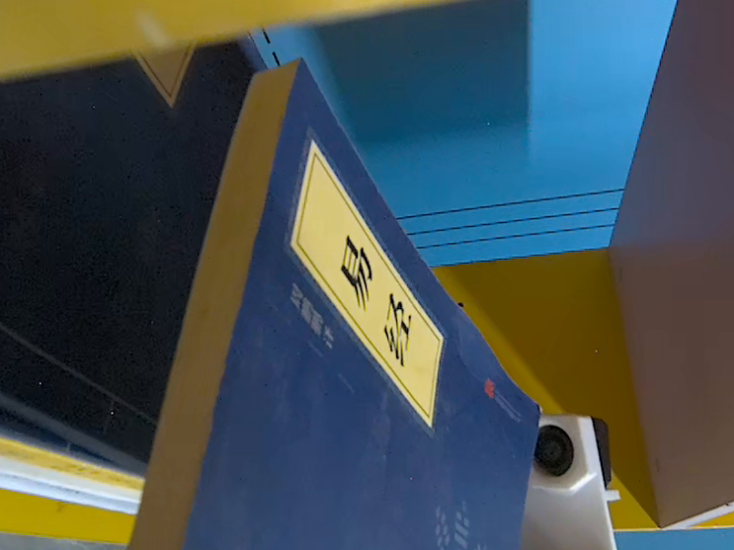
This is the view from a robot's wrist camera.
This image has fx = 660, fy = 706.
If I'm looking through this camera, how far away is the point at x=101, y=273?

16 cm, roughly.

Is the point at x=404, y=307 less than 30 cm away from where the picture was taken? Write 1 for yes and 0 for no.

1

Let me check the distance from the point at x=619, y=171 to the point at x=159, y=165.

Approximately 56 cm.

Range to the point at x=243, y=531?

That's 11 cm.

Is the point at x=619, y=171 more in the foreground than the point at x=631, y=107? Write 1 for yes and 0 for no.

0

